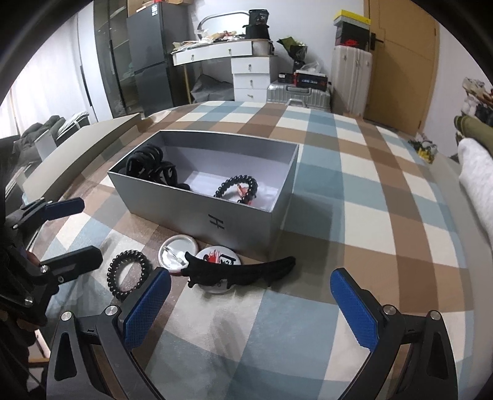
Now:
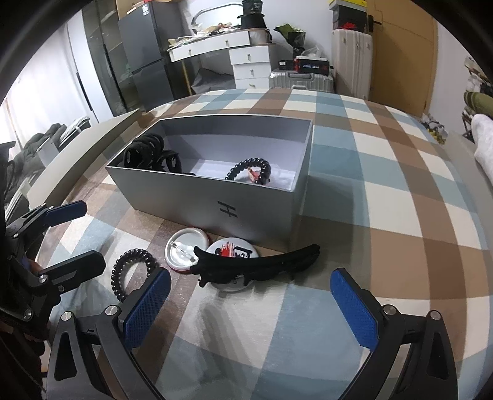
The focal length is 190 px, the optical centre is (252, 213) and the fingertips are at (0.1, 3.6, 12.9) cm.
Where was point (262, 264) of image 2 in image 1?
[244, 271]
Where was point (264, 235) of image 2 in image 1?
[246, 246]
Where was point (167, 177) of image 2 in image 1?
[165, 189]
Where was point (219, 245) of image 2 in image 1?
[207, 252]
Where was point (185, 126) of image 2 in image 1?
[182, 140]
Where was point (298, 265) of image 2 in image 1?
[275, 274]
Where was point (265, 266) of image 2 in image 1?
[246, 273]
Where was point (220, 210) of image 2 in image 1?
[209, 222]
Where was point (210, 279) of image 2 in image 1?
[198, 281]
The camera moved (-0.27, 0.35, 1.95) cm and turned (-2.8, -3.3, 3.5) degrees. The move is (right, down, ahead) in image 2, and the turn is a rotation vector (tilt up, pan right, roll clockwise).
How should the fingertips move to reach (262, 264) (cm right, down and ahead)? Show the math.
Same point in image 1: (244, 271)
Lens distortion: small
With the camera's turn undone = (244, 271) rotated by (2.8, 3.3, -3.5) degrees = (258, 261)
Parallax in x = 258 - 262 = -4 px, too small to triangulate
Estimated depth ~ 12.2 cm
Right of the camera = (x - centre x) * depth / focal length = (262 - 252) * 12.2 / 190 = 0.6 cm
Down from the camera = (y - centre y) * depth / focal length = (264 - 213) * 12.2 / 190 = 3.3 cm
Offset = (right, down, depth) - fingertips = (0.6, 3.3, 12.2) - (0.1, 3.6, 12.9) = (0.5, -0.3, -0.7) cm
If I closed now, would that point be between the fingertips? yes
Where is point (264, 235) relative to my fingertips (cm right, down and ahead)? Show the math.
Same point in image 1: (246, 246)
Lens distortion: small
With the camera's turn undone = (246, 246) rotated by (2.8, 3.3, -3.5) degrees = (259, 236)
Parallax in x = 259 - 264 = -5 px, too small to triangulate
Estimated depth ~ 13.1 cm
Right of the camera = (x - centre x) * depth / focal length = (264 - 252) * 13.1 / 190 = 0.8 cm
Down from the camera = (y - centre y) * depth / focal length = (235 - 213) * 13.1 / 190 = 1.5 cm
Offset = (right, down, depth) - fingertips = (0.8, 1.5, 13.1) - (0.1, 3.6, 12.9) = (0.7, -2.1, 0.2) cm
If I closed now, would that point be between the fingertips? no
